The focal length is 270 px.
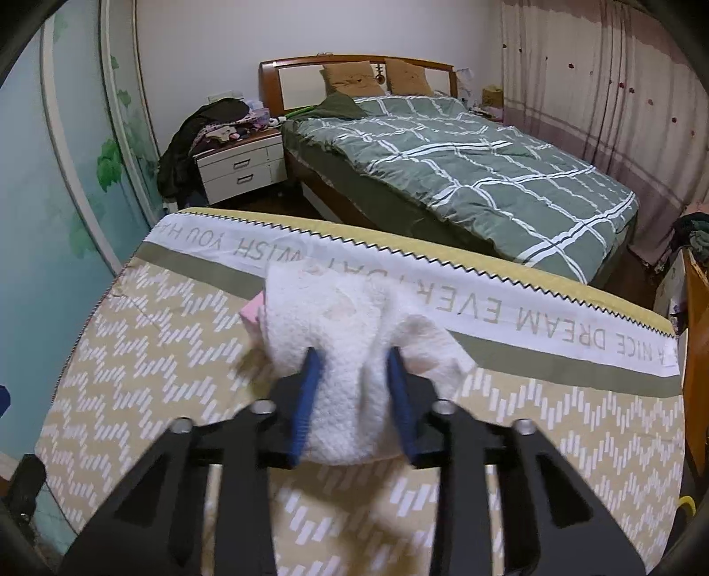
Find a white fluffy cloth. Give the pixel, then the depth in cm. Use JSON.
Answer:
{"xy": [341, 328], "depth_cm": 13.1}

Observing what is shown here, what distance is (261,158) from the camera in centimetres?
157.5

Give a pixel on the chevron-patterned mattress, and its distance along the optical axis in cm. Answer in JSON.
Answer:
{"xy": [177, 355], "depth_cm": 17.3}

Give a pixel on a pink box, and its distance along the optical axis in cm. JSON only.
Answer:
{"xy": [251, 313], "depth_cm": 15.1}

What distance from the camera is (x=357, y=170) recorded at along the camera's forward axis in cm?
94.5

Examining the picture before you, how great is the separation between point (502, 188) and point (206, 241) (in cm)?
85.7

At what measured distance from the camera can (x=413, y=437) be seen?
0.067m

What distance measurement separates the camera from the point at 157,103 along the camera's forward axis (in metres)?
1.212

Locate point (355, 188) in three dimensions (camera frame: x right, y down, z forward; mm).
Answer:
(14, -391, 1005)

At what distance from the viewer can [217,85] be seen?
53.96 inches

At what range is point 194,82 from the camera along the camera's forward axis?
1264 millimetres

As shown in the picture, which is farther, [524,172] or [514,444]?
[524,172]

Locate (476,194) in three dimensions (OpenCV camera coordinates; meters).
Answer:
(0.354, -0.272, 0.685)

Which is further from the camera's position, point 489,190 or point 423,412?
point 489,190

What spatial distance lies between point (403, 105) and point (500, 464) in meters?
2.151

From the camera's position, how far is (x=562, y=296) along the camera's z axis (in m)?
0.180

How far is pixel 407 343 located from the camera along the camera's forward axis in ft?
0.396

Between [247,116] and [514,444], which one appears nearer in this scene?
[514,444]

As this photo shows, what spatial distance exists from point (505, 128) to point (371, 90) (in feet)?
3.447

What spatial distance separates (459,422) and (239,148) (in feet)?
5.973
